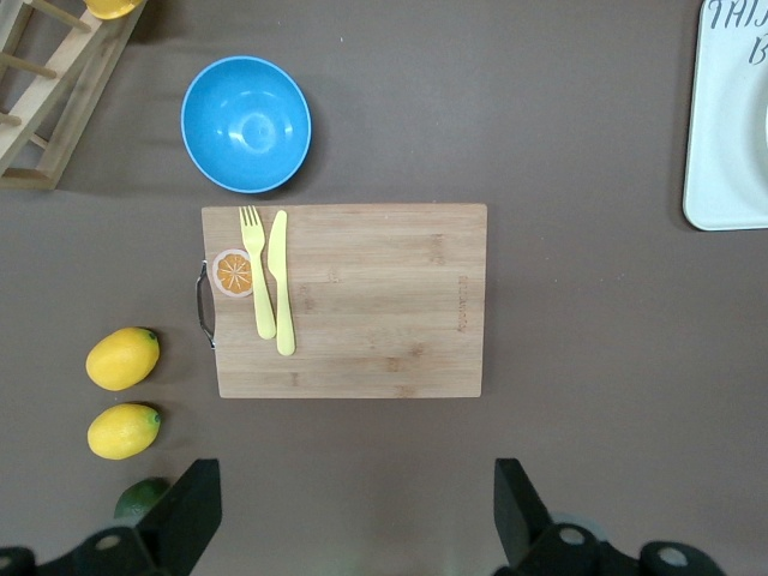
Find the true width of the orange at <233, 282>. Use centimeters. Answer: 4.5 cm
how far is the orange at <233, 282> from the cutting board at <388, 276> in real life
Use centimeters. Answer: 18.3 cm
